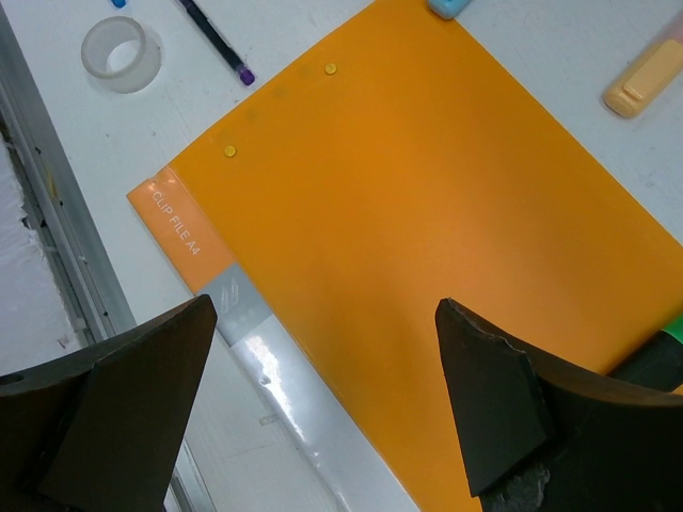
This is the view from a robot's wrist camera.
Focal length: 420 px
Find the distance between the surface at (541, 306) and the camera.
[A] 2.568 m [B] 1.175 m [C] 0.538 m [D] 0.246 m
D
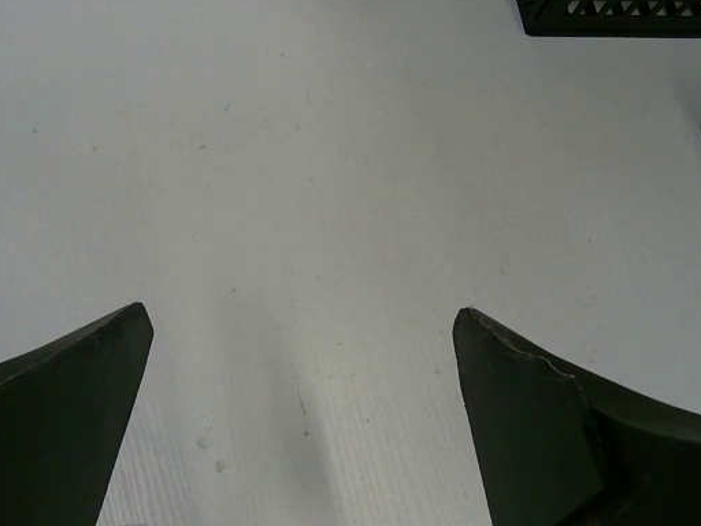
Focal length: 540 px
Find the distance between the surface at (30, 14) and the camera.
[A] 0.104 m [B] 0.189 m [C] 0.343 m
C
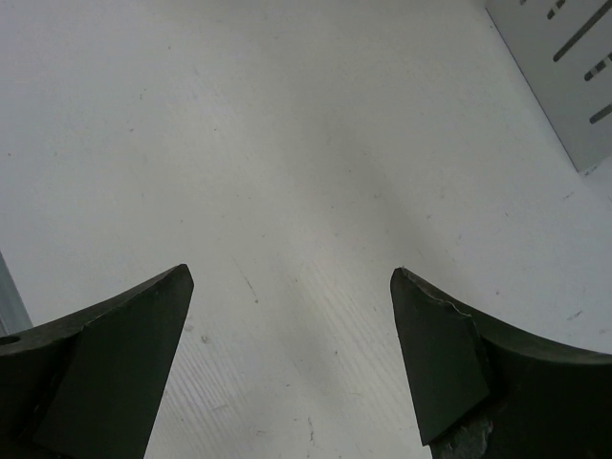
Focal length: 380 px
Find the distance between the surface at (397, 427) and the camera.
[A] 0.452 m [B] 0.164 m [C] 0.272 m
C
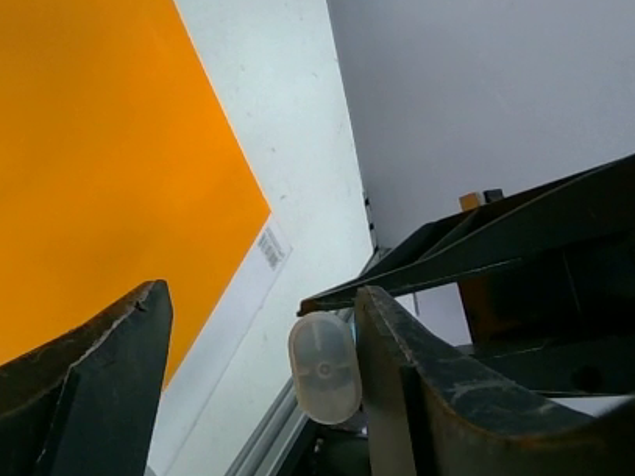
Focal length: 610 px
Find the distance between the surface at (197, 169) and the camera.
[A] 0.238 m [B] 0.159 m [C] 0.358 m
C
